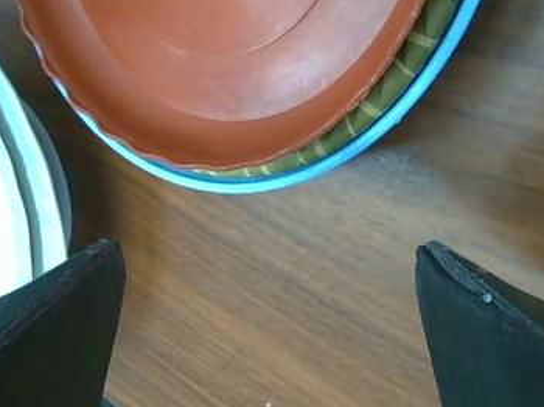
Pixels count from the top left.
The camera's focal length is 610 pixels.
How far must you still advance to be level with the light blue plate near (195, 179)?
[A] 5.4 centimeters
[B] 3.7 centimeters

[A] 5.4 centimeters

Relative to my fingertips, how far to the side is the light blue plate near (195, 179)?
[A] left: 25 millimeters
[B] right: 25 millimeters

[A] left: 25 millimeters

